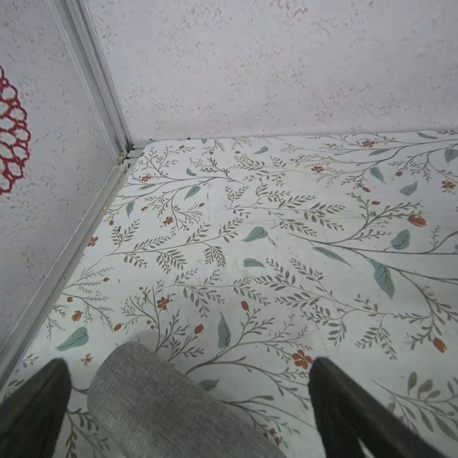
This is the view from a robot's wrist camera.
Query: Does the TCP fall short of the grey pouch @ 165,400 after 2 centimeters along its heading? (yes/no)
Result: yes
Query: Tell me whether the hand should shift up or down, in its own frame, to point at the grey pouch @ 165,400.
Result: down
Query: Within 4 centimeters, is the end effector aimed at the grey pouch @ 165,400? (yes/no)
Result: no
